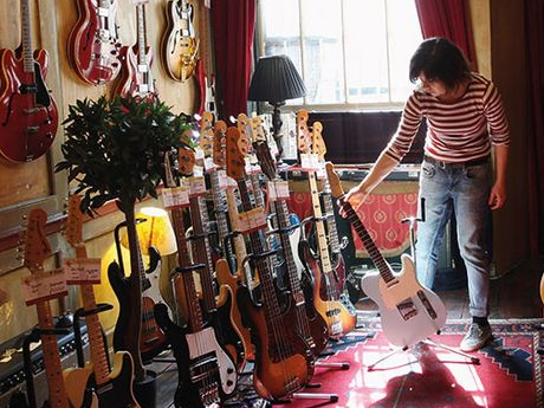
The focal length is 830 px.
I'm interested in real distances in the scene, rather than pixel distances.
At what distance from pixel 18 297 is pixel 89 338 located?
3.71 ft

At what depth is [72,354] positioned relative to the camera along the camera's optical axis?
4.28 metres

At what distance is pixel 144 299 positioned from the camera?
414cm

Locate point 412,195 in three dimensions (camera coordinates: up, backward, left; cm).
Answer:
(6, -597, -102)

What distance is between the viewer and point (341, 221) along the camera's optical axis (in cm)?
558

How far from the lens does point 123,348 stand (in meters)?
3.67

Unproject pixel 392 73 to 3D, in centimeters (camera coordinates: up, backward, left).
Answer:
(97, -619, -90)

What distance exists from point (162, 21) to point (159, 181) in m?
2.09

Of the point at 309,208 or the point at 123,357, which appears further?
the point at 309,208

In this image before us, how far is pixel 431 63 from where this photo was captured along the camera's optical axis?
4185mm

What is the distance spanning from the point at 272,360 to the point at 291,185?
261 cm

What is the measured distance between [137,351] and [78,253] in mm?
698

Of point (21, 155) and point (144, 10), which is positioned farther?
point (144, 10)

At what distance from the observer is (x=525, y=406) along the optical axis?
12.2ft

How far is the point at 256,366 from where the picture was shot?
3.62 meters

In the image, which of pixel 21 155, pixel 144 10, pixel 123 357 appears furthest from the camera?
pixel 144 10

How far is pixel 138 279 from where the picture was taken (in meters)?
3.72

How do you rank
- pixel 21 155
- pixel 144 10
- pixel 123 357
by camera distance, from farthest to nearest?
pixel 144 10, pixel 21 155, pixel 123 357

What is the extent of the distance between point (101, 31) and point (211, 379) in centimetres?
215

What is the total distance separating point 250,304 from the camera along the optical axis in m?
3.54

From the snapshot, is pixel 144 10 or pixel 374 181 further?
pixel 144 10

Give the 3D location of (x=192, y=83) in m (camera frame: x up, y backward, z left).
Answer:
(0.86, -5.99, 0.56)

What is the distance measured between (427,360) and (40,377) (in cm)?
194
